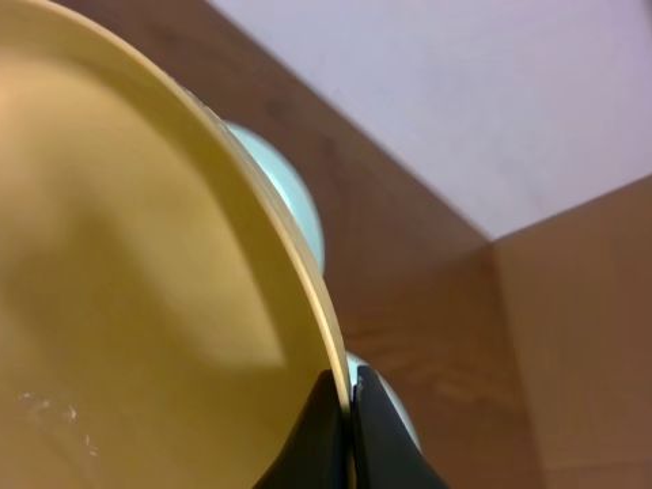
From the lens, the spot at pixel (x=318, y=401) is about 77 millimeters away.
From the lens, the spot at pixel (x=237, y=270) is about 103 millimeters away.
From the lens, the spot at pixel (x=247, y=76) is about 506 millimeters away.
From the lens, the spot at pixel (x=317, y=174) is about 530 millimeters away.
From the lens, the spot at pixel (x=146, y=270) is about 113 millimeters away.
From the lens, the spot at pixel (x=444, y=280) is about 667 millimeters away.
